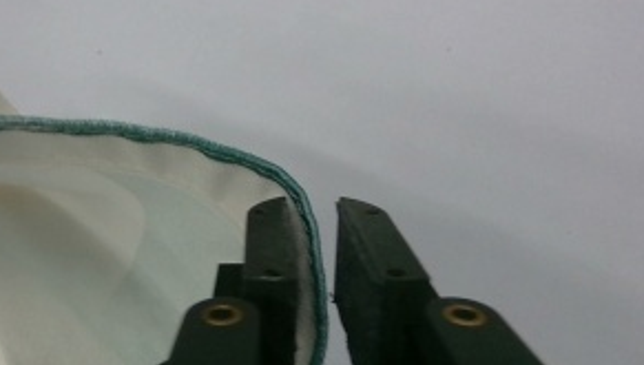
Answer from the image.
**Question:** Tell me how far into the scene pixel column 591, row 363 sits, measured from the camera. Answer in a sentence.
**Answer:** I'd estimate 17.2cm.

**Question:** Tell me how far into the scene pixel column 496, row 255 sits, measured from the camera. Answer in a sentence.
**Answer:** I'd estimate 19.5cm.

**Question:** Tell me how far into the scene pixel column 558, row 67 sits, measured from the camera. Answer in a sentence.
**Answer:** I'd estimate 24.8cm.

